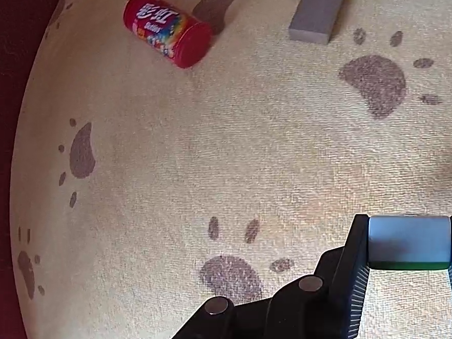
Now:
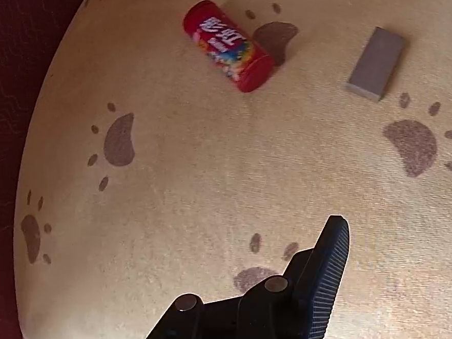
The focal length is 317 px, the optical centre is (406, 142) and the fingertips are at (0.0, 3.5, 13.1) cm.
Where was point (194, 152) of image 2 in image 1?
[144, 143]
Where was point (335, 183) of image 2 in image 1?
[290, 142]
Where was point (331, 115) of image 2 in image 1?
[277, 69]
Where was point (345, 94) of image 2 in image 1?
[290, 44]
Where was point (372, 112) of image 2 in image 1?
[323, 56]
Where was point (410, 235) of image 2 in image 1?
[389, 189]
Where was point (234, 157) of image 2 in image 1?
[182, 138]
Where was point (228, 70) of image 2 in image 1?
[164, 49]
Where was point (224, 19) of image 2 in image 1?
[158, 2]
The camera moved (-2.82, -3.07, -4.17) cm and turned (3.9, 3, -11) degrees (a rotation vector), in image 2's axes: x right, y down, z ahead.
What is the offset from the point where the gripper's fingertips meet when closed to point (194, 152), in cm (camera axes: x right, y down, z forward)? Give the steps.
Match in image 1: (144, 143)
Lens distortion: too large to triangulate
Depth ≈ 19.3 cm
Right of the camera ≈ -15.5 cm
Down from the camera ≈ 0.7 cm
Offset = (right, down, depth) − fingertips = (-15.5, 0.7, 19.3) − (0.0, 3.5, 13.1) = (-15.5, -2.8, 6.2) cm
If I closed now, would that point be between the fingertips? no
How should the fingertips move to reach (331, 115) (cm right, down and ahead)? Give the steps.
Match in image 1: (277, 69)
Lens distortion: too large to triangulate
Depth ≈ 22.9 cm
Right of the camera ≈ -5.6 cm
Down from the camera ≈ -2.0 cm
Offset = (right, down, depth) − fingertips = (-5.6, -2.0, 22.9) − (0.0, 3.5, 13.1) = (-5.6, -5.5, 9.8) cm
If I closed now, would that point be between the fingertips? no
